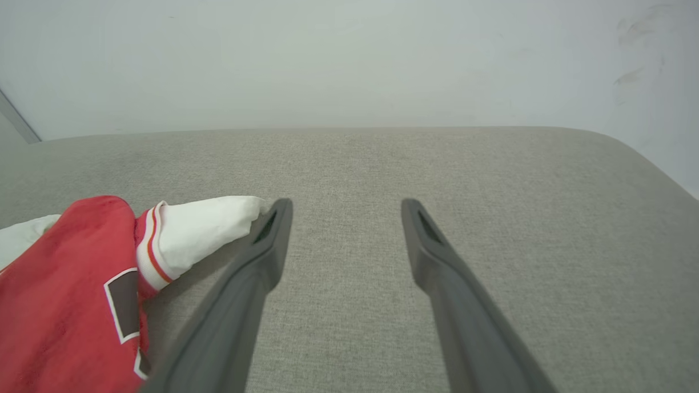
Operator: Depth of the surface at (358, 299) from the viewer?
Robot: The depth of the surface at (358, 299) is 20.8 cm.
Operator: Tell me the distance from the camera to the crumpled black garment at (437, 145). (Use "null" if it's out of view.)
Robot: null
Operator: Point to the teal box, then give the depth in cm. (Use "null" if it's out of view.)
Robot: null
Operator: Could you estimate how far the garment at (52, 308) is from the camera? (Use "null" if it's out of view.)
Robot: The garment at (52, 308) appears at a camera distance of 16.5 cm.
